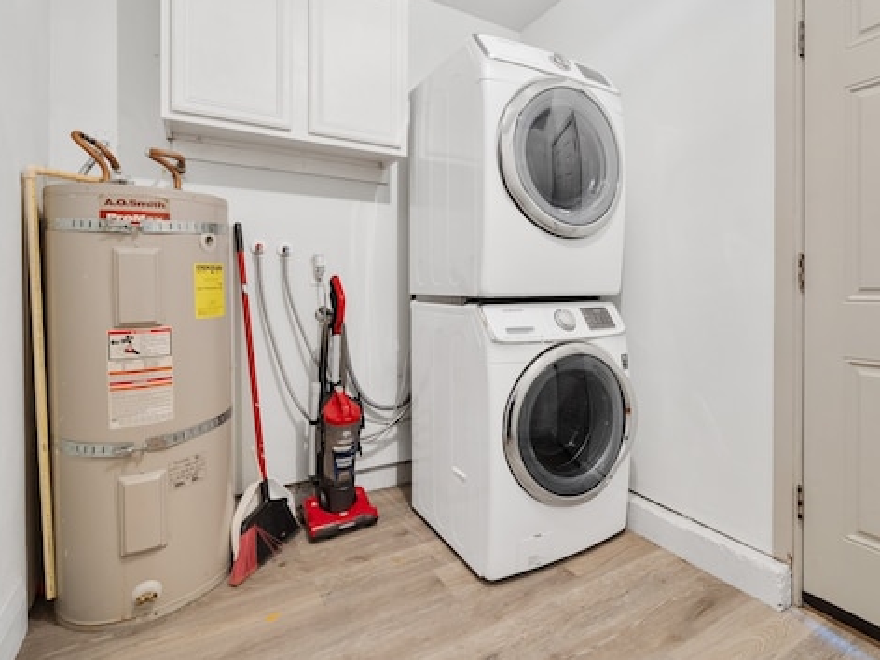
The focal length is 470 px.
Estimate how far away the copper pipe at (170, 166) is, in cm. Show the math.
Endpoints: (148, 149), (181, 189)
Actual size ~ 19.9 cm
Size in the image = sqrt((181 - 148)**2 + (189 - 149)**2) = 52 px
Distance from the camera = focal length * actual size / size in the image = 470 * 19.9 / 52 = 179.9 cm
